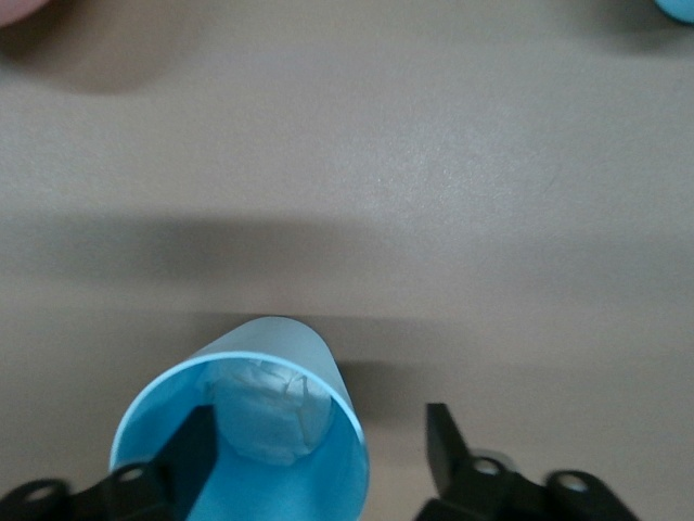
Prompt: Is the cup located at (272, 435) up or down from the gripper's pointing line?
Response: Down

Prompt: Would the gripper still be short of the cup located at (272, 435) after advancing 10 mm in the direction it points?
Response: Yes

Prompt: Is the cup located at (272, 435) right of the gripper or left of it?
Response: left

